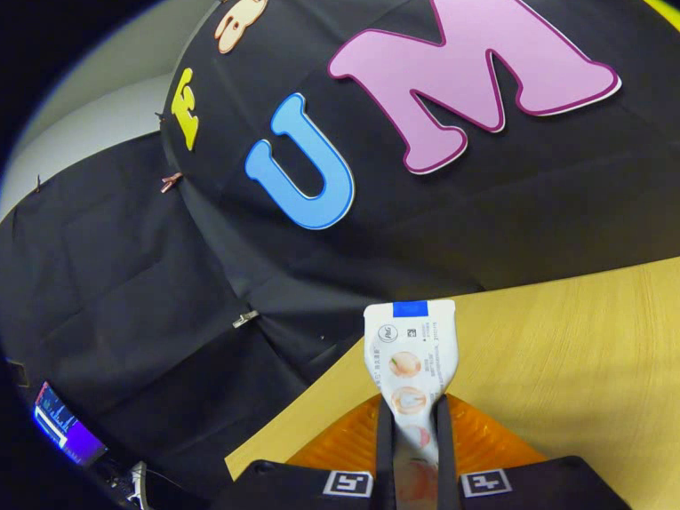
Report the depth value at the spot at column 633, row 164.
roughly 22.8 cm

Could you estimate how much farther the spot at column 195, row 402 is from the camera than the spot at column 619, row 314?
roughly 63.3 cm

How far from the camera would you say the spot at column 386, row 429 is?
roughly 9.5 cm

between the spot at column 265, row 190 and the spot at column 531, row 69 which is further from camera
the spot at column 265, row 190

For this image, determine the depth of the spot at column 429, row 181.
roughly 47.0 cm

